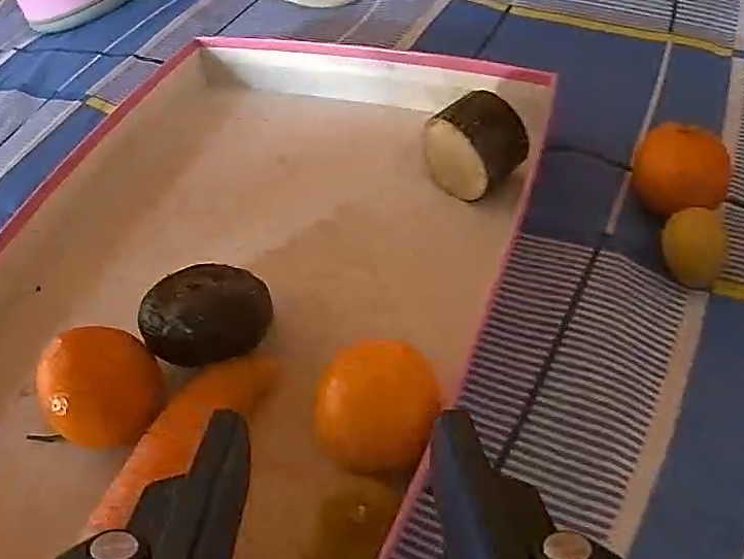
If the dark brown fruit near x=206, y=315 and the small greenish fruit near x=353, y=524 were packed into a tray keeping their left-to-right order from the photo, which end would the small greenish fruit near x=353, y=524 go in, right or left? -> Right
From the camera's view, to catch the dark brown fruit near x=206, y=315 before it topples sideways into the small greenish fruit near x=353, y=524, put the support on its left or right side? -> Right
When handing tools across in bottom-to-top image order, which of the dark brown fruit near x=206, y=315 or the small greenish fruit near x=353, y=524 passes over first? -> The small greenish fruit
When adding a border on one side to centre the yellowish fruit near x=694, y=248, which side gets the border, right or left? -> Right
